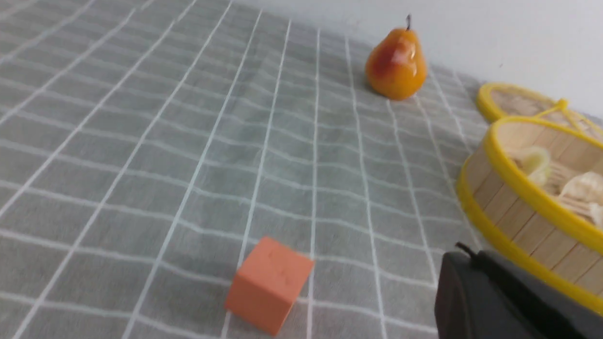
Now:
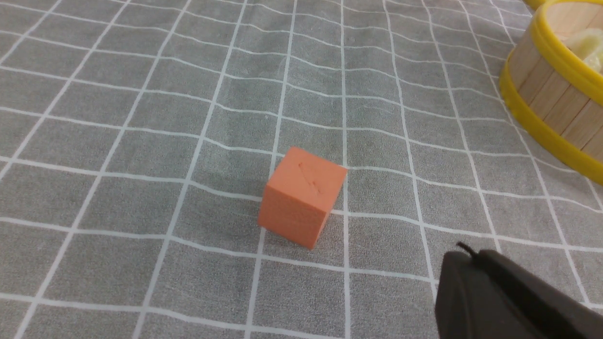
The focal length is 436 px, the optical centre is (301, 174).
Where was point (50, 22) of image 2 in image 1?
[40, 100]
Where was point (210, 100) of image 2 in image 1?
[188, 183]
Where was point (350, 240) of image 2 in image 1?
[313, 330]
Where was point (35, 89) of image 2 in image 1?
[19, 161]
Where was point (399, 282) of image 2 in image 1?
out of view
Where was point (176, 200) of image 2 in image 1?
[145, 280]
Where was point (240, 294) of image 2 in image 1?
out of view
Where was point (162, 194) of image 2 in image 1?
[132, 272]
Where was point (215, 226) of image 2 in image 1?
[181, 309]
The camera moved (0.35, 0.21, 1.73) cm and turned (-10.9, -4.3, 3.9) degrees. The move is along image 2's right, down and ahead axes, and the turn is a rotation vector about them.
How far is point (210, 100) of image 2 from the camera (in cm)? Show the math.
Match in image 1: (188, 183)
Lens distortion: small
Corrected for the turn = (188, 183) rotated by (10.9, 4.3, -3.9) degrees = (219, 107)
Disparity in x = 219 - 210 = 9 px, too small to triangulate
Depth by eye ≈ 31.7 cm
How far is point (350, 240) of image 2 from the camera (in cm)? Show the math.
Match in image 1: (313, 330)
Lens distortion: small
Corrected for the turn = (313, 330) rotated by (10.9, 4.3, -3.9) degrees = (352, 240)
Disparity in x = 352 - 350 = 2 px, too small to triangulate
Depth by eye ≈ 25.8 cm
